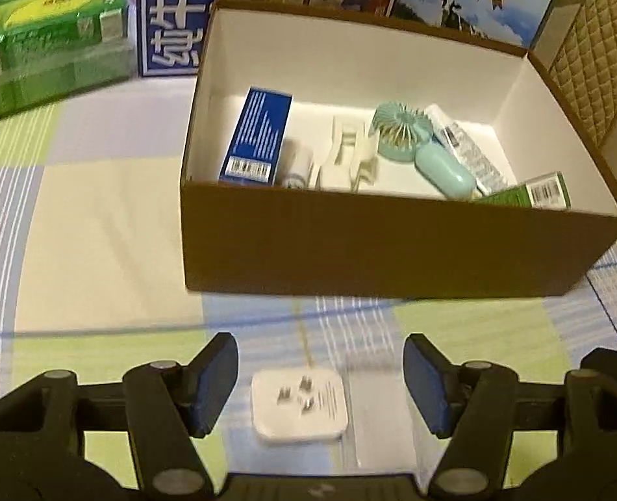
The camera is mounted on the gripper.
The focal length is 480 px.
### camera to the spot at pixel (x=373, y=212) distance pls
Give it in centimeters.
29.0 cm

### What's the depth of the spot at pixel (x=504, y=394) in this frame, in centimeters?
8.9 cm

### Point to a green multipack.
(x=9, y=34)

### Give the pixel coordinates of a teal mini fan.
(x=412, y=138)

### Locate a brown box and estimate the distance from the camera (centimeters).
(x=386, y=255), 33.0 cm

